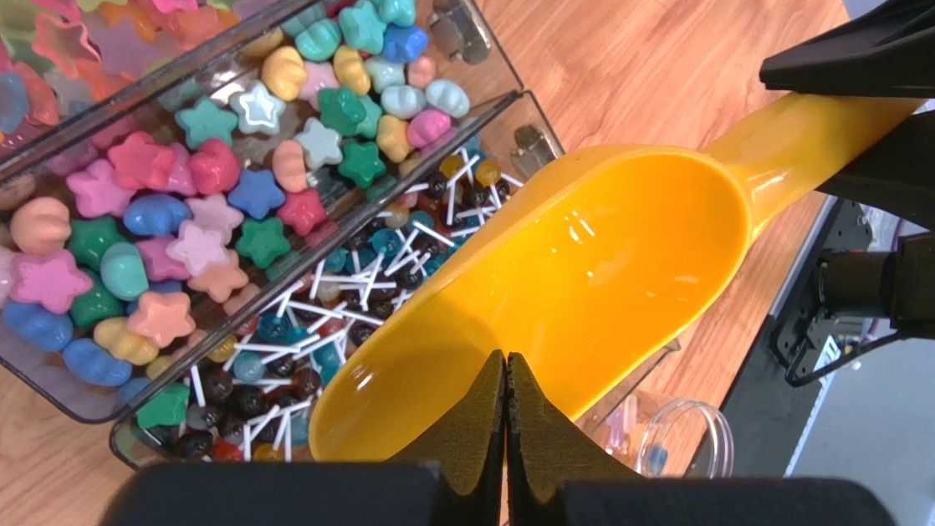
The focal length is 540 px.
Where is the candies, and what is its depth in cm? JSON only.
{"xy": [155, 203], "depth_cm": 22.2}
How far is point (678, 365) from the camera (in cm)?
43.5
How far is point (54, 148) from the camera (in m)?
0.186
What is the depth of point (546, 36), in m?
0.352
